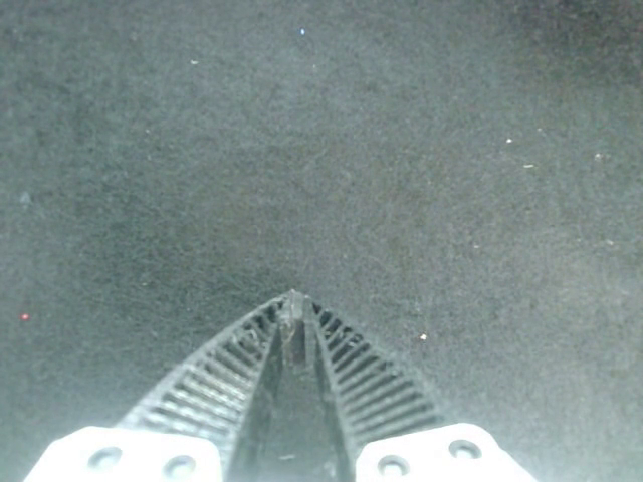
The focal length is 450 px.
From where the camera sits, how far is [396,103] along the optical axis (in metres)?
0.164

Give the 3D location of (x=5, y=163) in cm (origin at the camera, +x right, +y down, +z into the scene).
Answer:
(-12.3, -2.9, 16.8)

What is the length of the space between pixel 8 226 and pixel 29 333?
1.57 inches

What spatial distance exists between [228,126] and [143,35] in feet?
0.164

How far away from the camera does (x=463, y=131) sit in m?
0.161

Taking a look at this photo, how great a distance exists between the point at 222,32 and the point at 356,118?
2.41 inches

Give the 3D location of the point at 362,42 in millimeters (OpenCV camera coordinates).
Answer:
(9, -74, 168)

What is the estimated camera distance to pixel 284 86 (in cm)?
16.7

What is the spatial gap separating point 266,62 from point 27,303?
12.2cm

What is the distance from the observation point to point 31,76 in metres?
0.173

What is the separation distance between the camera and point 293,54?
16.9cm

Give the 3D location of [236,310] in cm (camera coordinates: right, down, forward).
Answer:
(-3.5, 2.4, 15.7)

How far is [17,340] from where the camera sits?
15.9 centimetres

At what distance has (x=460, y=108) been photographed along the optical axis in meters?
0.162

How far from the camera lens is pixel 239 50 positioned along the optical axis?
170 millimetres

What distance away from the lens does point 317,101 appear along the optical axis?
0.166m

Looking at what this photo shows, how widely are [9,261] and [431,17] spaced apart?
0.581 ft
